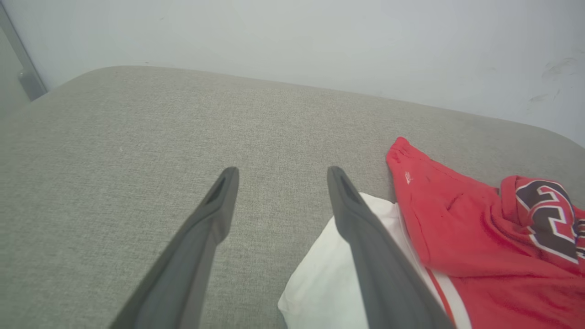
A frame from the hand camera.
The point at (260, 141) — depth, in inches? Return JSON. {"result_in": 10.7}
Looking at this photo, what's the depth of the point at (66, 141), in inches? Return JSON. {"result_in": 9.2}
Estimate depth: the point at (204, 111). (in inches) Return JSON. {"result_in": 12.0}
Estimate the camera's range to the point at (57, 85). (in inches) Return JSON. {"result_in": 23.9}
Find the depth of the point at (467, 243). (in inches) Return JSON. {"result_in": 7.5}
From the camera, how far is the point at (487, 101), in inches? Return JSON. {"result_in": 25.1}
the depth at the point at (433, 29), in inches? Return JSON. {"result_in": 20.4}
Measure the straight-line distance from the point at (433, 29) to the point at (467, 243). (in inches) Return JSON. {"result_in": 21.1}
